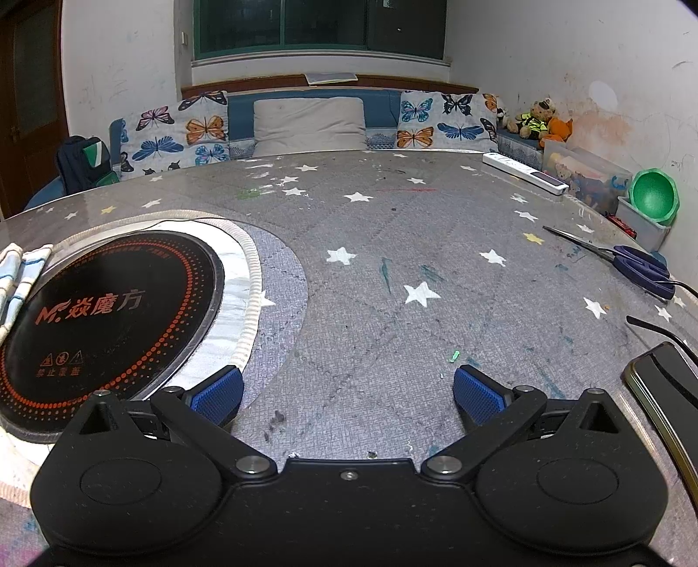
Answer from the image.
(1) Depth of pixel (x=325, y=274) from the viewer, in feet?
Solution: 0.7
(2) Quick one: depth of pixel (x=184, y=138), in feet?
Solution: 4.4
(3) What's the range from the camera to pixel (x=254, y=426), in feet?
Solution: 0.4
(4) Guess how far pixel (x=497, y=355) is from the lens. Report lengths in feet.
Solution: 0.6
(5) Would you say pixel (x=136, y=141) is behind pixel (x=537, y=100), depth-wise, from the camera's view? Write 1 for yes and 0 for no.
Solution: 0
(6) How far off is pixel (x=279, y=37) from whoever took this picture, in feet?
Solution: 6.2
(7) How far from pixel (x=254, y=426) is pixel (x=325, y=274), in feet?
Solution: 0.4
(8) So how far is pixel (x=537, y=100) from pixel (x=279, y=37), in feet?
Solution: 6.2
